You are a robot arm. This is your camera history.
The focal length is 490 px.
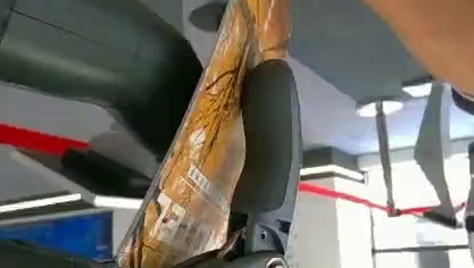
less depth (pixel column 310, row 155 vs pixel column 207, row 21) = pixel column 207, row 21
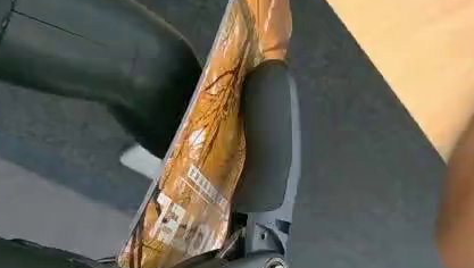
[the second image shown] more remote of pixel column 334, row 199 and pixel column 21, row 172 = pixel column 334, row 199
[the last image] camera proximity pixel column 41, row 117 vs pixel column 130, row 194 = pixel column 41, row 117
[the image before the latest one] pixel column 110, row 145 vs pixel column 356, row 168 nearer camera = pixel column 110, row 145
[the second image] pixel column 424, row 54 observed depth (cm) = 40
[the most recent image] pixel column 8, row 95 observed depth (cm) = 127
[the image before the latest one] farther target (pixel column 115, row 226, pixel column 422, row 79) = pixel column 115, row 226
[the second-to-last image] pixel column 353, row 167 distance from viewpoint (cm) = 555
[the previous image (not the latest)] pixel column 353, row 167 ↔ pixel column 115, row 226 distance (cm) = 277
